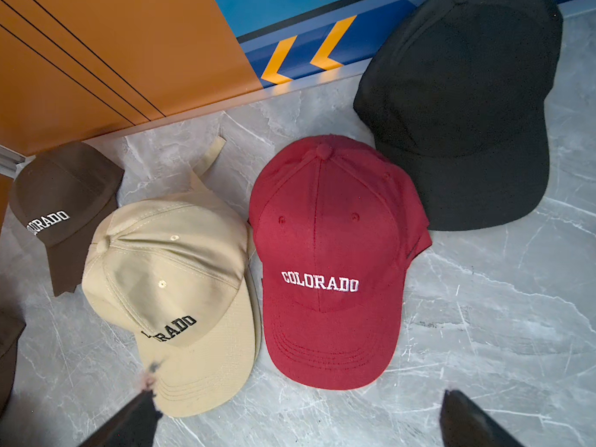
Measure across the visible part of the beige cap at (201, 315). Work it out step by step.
Actual size ≈ 23.3 cm
Endpoints: (129, 204), (245, 381)
Size in the image = √((245 − 129)² + (381 − 204)²) = 212 px
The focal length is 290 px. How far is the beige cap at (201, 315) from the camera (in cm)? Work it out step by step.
Depth = focal length × actual size / size in the image = 290 × 23.3 / 212 = 31.9 cm
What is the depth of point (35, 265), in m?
0.541
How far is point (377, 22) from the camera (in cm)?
39.8
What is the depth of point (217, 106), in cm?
49.6
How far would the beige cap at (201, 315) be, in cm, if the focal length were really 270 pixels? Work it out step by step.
Depth = focal length × actual size / size in the image = 270 × 23.3 / 212 = 29.7 cm
